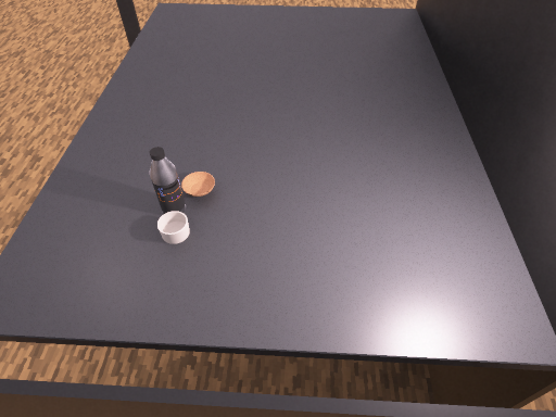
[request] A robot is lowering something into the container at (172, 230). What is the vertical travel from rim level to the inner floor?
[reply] About 3.1 cm
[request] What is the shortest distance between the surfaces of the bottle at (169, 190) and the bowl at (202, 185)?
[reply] About 1.3 cm
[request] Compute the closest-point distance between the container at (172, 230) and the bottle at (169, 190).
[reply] About 1.4 cm
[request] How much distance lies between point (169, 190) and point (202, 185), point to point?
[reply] About 14.3 cm
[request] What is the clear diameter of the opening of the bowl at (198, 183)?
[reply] About 8.0 cm
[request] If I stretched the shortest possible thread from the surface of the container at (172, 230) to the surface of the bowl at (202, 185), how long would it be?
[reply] About 6.8 cm
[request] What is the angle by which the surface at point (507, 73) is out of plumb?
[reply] About 0 degrees
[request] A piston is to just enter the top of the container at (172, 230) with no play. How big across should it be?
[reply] About 6.1 cm
